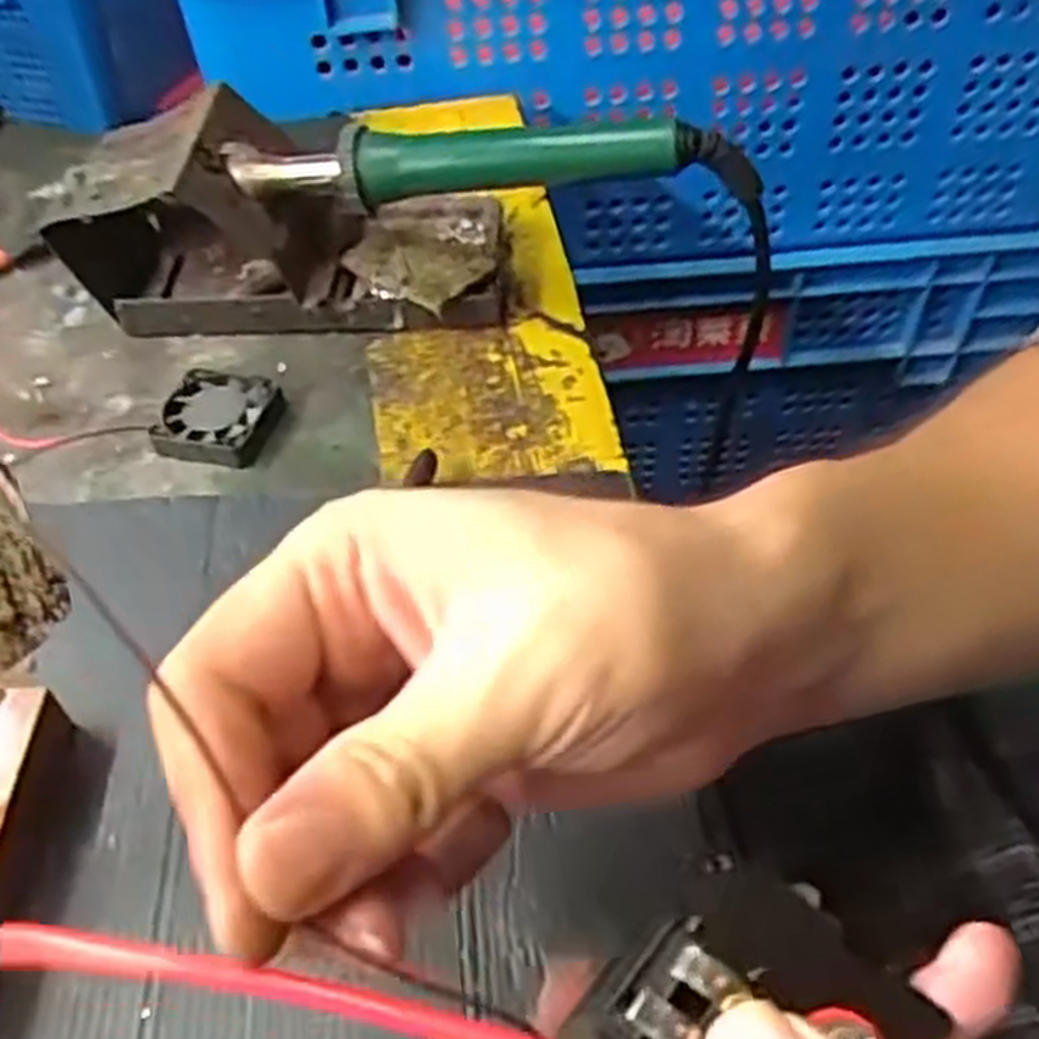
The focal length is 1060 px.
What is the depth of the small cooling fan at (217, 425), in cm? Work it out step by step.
Endpoints: (150, 427), (275, 426)
Actual span ≈ 4.8 cm
Span in pixels = sqrt((275 - 150)^2 + (427 - 426)^2) = 125 px
Distance = focal length * actual span / span in pixels = 1060 * 4.8 / 125 = 40.7 cm
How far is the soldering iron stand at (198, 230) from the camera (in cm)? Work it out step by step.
Endpoints: (180, 104), (495, 323)
Actual span ≈ 16.0 cm
Span in pixels = sqrt((495 - 180)^2 + (323 - 104)^2) = 384 px
Distance = focal length * actual span / span in pixels = 1060 * 16.0 / 384 = 44.2 cm
